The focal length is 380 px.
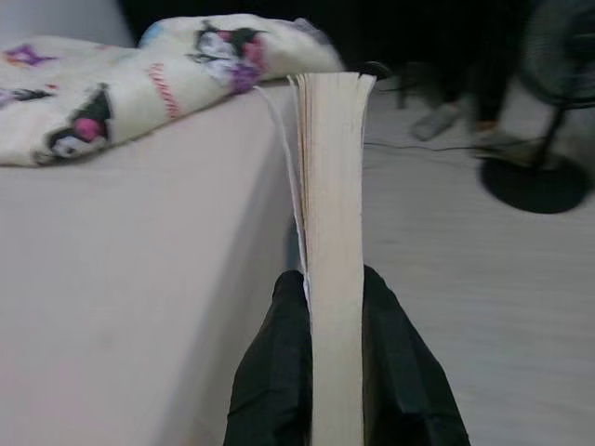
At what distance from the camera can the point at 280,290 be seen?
3.61 inches

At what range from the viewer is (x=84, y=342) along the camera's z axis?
0.443 meters

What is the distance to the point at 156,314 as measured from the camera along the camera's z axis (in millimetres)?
467

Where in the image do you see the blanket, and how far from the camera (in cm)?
[139,84], 75.1 cm

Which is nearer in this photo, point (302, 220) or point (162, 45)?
point (302, 220)

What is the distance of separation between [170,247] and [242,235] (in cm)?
10.4

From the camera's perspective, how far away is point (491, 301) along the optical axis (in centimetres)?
93.6

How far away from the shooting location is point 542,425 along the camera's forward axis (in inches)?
31.12

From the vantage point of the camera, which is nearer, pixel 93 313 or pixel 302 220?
pixel 302 220

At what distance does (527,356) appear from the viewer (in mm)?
851

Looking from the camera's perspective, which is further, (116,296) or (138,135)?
(138,135)

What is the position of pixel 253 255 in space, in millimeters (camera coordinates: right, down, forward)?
(-73, 51, 577)

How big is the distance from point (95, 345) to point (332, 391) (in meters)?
0.457

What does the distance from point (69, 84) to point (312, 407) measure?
103.8 centimetres

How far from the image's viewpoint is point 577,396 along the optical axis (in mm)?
811

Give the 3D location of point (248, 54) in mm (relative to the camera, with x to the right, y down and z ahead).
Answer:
(-116, -371, 839)

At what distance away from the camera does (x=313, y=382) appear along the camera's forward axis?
0.237 feet

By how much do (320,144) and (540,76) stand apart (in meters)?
1.139
